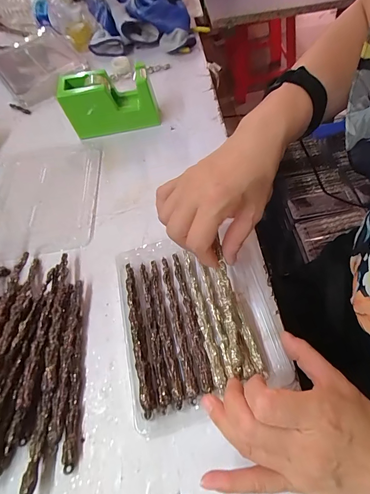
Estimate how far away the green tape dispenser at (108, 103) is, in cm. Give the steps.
Edges: (62, 109), (153, 92)
Physical size ≈ 14.1 cm
Apparent size = sqrt((153 - 62)^2 + (109 - 92)^2) = 93 px
Focal length ≈ 310 px
Distance = focal length * physical size / apparent size = 310 * 14.1 / 93 = 47.0 cm
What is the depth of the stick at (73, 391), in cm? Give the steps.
Edges: (81, 282), (70, 474)
Physical size ≈ 18.6 cm
Apparent size = sqrt((81 - 70)^2 + (474 - 282)^2) = 192 px
Distance = focal length * physical size / apparent size = 310 * 18.6 / 192 = 30.0 cm
